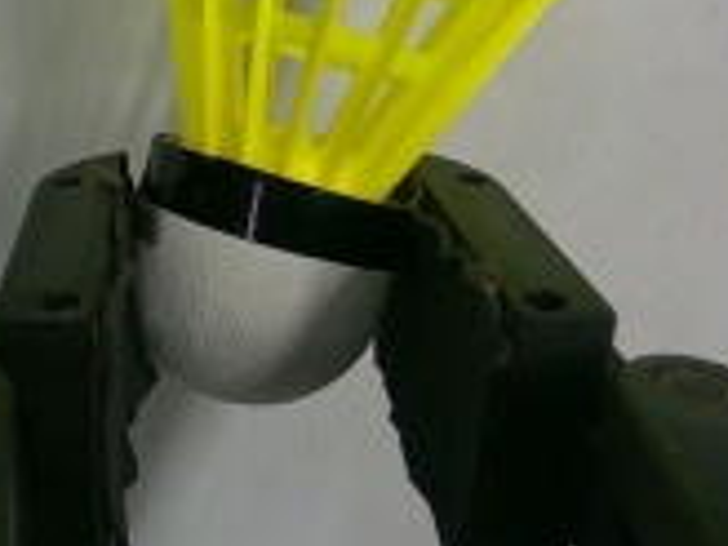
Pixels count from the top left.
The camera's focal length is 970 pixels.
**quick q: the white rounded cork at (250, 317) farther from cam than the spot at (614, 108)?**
No

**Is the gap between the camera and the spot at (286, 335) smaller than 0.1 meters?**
Yes

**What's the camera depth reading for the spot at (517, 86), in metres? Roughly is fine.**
0.14

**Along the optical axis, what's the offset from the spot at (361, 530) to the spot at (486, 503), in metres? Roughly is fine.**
-0.07

